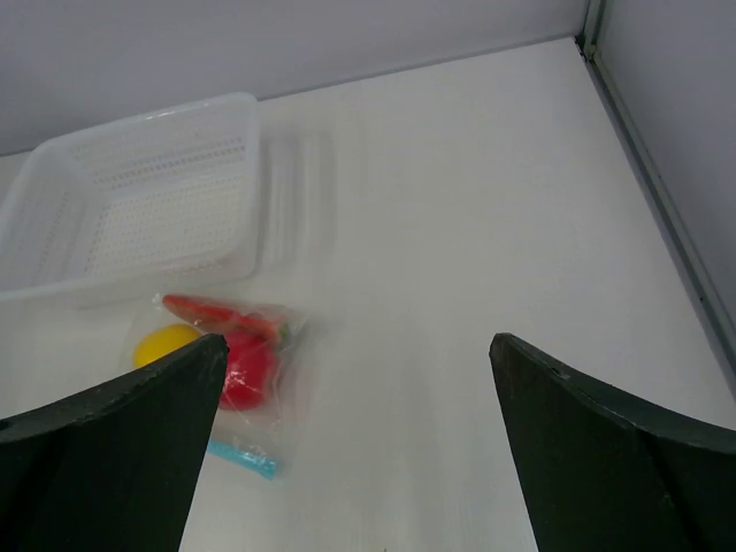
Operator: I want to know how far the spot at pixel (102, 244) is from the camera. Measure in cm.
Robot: Somewhere near 64.8 cm.
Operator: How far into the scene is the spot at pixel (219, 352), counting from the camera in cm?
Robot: Maybe 14.1 cm.
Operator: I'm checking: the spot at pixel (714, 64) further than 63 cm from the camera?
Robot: no
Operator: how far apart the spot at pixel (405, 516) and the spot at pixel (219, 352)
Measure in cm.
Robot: approx 33.0 cm
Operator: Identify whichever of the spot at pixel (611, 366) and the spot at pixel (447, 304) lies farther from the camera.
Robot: The spot at pixel (447, 304) is deeper.
